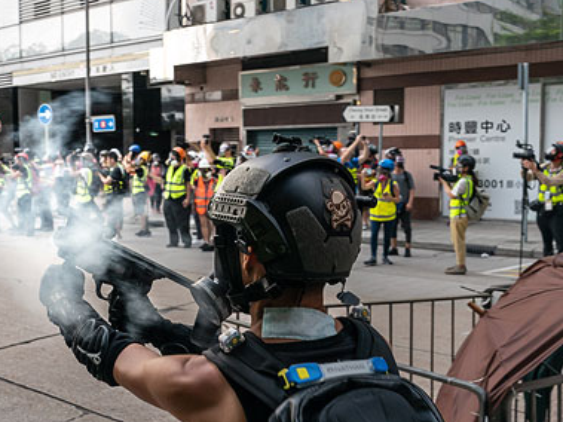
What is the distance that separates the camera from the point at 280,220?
1.68m

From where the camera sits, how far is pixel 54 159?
630 inches

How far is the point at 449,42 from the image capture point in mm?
17298

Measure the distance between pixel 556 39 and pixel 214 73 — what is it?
1085cm

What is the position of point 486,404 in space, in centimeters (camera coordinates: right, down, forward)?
(73, 69, 270)

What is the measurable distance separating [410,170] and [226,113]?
6579mm

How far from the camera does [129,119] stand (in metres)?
26.9

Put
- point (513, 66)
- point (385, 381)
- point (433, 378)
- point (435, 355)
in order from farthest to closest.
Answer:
point (513, 66) → point (435, 355) → point (433, 378) → point (385, 381)

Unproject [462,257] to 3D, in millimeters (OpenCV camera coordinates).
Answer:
(2750, 717, 11539)

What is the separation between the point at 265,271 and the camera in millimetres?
1720

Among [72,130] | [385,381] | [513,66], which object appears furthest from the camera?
[72,130]

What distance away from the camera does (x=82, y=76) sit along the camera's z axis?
88.0ft

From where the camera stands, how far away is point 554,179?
37.8 ft

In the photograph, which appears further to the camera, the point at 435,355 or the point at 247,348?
the point at 435,355

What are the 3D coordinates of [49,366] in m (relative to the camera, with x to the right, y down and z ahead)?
(-2.00, 1.34, 6.22)

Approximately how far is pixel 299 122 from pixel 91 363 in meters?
20.0

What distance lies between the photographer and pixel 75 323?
1.97 meters

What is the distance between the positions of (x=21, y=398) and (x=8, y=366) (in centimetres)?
88

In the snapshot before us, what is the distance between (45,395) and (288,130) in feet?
55.1

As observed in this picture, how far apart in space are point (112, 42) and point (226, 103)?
602 cm

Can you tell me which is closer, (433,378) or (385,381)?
(385,381)

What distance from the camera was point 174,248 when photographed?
47.1ft
